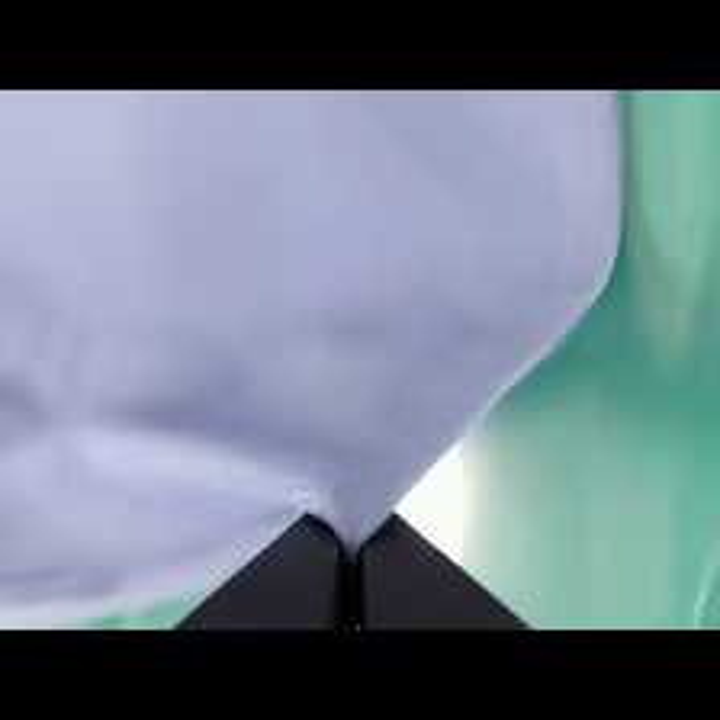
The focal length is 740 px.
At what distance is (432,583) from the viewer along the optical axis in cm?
11.8

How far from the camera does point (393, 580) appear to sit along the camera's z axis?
0.397ft

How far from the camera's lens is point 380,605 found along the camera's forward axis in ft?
0.373

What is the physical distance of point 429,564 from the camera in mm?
125

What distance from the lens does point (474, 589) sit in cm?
11.7
